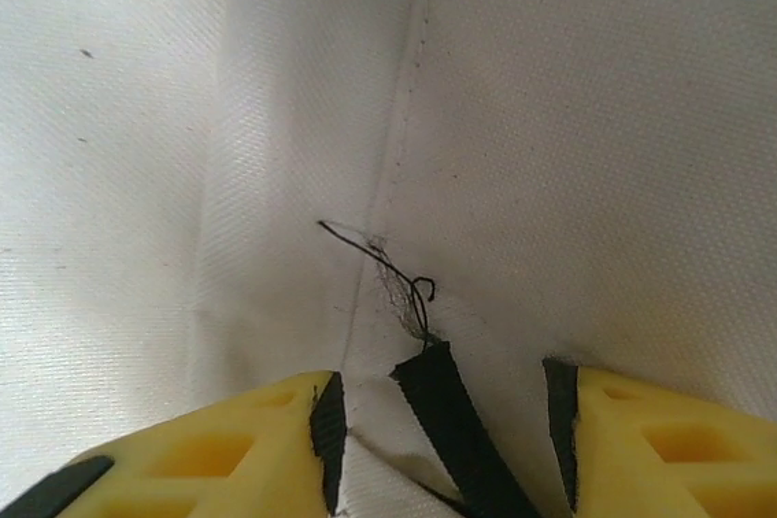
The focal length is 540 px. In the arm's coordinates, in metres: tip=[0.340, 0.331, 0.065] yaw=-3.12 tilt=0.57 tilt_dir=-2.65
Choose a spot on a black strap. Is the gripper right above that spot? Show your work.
Black strap: at (466, 444)
Going straight down, the gripper lands at: (443, 388)
Offset right in the image: about 0.003 m
Offset up in the image: about -0.011 m
Image right, in the arm's axes = (cos(yaw), sin(yaw)) = (cos(-3.12), sin(-3.12)) = (-1.000, -0.022)
Image up, in the arm's axes = (-sin(yaw), cos(yaw)) = (0.022, -1.000)
Move = offset right * image right + offset up * image up = 0.003 * (-1.000, -0.022) + (-0.011) * (0.022, -1.000) = (-0.003, 0.011) m
Target = tip + move = (0.340, 0.331) + (-0.003, 0.011) = (0.337, 0.342) m
Length of the move = sqrt((-0.003)^2 + 0.011^2) = 0.011 m
Lined up (within 0.02 m)? 0.011 < 0.02, so yes
